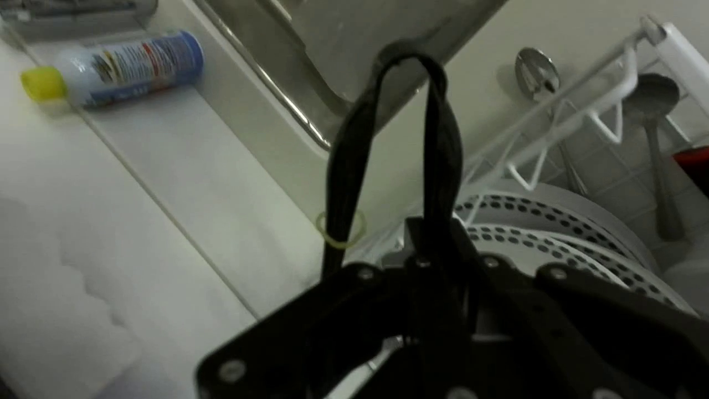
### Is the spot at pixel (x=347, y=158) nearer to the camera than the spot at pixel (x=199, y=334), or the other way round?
The spot at pixel (x=347, y=158)

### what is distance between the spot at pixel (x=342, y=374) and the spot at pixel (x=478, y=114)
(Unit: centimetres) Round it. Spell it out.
Thirty-three centimetres

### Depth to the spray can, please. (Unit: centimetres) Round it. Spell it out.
Forty-five centimetres

